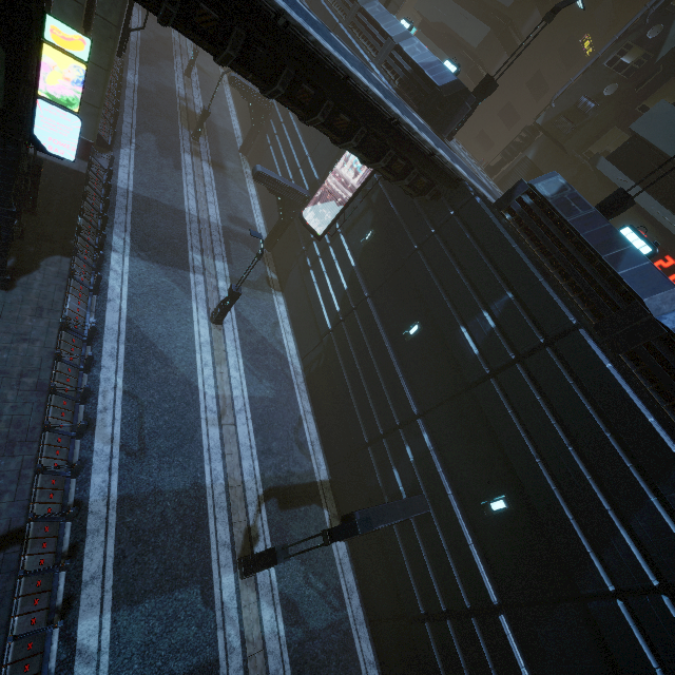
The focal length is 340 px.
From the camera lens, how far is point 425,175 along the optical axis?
13133 millimetres

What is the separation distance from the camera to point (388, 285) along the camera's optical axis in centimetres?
1513

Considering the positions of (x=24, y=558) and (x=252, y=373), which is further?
(x=252, y=373)

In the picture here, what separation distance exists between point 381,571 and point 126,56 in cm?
3854

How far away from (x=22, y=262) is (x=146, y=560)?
38.4 feet

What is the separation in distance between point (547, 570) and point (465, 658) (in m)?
4.12

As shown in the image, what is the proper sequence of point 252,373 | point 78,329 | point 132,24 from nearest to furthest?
point 78,329
point 252,373
point 132,24

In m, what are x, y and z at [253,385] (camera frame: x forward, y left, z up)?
(16.27, 4.04, -2.31)

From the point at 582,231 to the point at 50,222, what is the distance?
20229mm

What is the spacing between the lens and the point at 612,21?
95.4 feet

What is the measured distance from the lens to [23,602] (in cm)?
784

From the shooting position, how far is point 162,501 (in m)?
11.3

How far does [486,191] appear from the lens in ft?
47.7

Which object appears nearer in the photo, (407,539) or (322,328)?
(407,539)

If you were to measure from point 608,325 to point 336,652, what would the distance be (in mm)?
13946

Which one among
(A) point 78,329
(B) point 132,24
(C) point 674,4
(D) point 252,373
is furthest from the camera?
(B) point 132,24

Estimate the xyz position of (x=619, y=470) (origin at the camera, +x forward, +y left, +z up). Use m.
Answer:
(8.26, -6.90, -3.26)

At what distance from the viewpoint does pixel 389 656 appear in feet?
40.5

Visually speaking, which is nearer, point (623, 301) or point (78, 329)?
point (623, 301)

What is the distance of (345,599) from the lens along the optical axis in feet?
43.3

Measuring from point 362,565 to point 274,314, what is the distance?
524 inches

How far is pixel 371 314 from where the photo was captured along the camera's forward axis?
604 inches

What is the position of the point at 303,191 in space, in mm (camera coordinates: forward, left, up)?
(20516, 2084, 8879)
